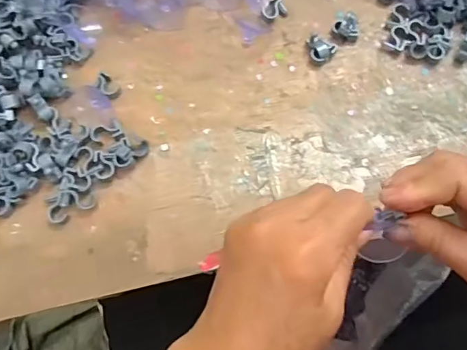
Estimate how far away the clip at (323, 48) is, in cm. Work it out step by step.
Edge pixels: (306, 42), (333, 56)
Actual size: about 2.8 cm
Size in pixels = sqrt((333 - 306)^2 + (56 - 42)^2) = 30 px
Focal length: about 450 px
Distance = focal length * actual size / size in pixels = 450 * 2.8 / 30 = 42.0 cm
